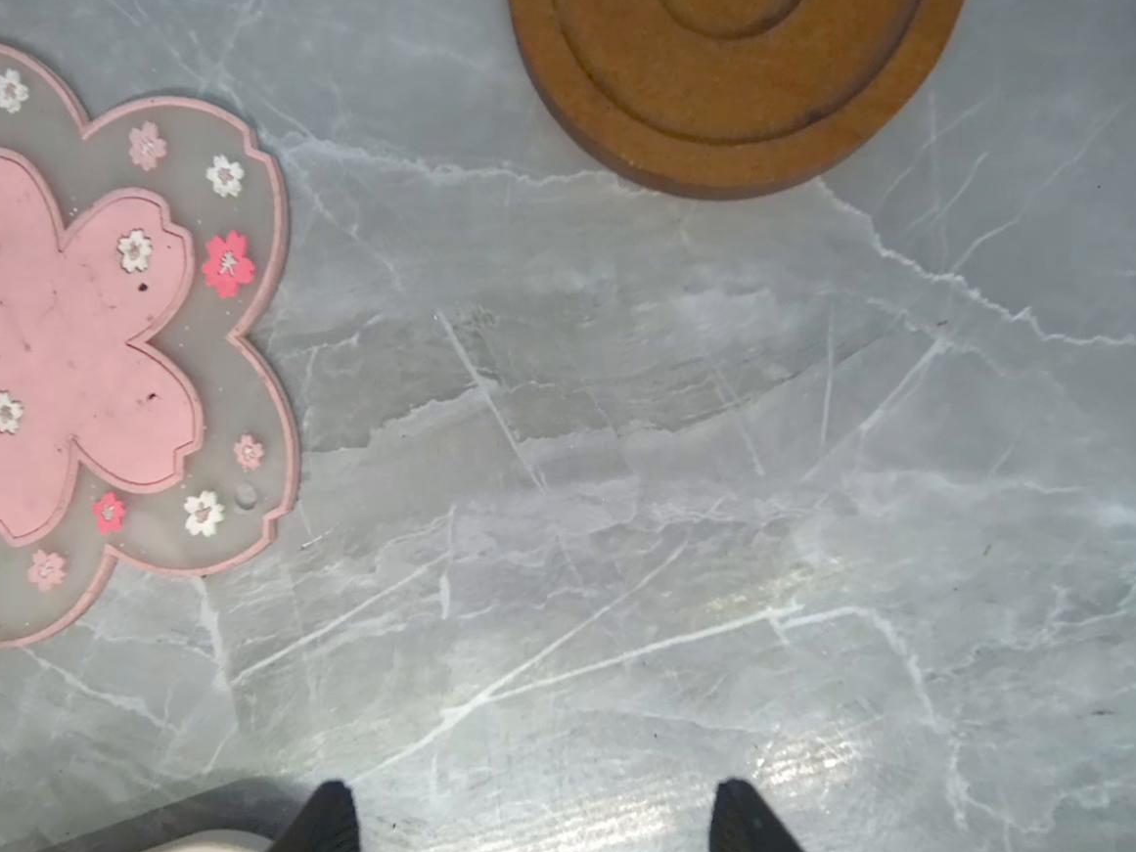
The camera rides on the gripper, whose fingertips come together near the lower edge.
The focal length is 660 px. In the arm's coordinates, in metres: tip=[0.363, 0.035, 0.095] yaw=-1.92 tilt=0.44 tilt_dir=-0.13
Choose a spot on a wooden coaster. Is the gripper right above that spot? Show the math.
Wooden coaster: pixel (739, 13)
Going straight down, the gripper lands at: (556, 628)
Offset right in the image ≈ 0.045 m
Offset up in the image ≈ 0.145 m
Image right, in the arm's axes = (cos(yaw), sin(yaw)) = (cos(-1.92), sin(-1.92)) = (-0.342, -0.940)
Image up, in the arm's axes = (-sin(yaw), cos(yaw)) = (0.940, -0.342)
Move = offset right × image right + offset up × image up = 0.045 × (-0.342, -0.940) + 0.145 × (0.940, -0.342) = (0.121, -0.092) m
Goal = tip + move = (0.363, 0.035) + (0.121, -0.092) = (0.484, -0.057) m
Distance to move = √(0.121² + (-0.092)²) = 0.152 m
Lined up (within 0.02 m)? 0.152 ≥ 0.02, so no
